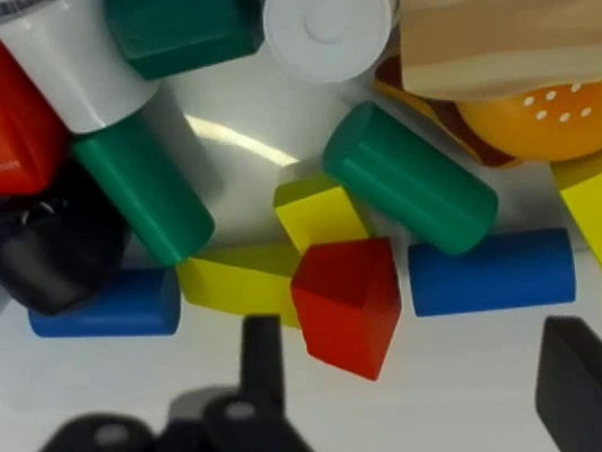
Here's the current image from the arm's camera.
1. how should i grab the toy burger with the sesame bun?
gently, by its sides
2. Depth comparison between the point at (592, 317) and the red block at pixel (348, 306): which is farther?
The point at (592, 317)
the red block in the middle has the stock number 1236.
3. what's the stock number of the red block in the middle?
its stock number is 1236.
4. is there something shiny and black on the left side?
yes, there's a shiny black rounded object on the left.
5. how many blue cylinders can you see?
there are two blue cylinders.
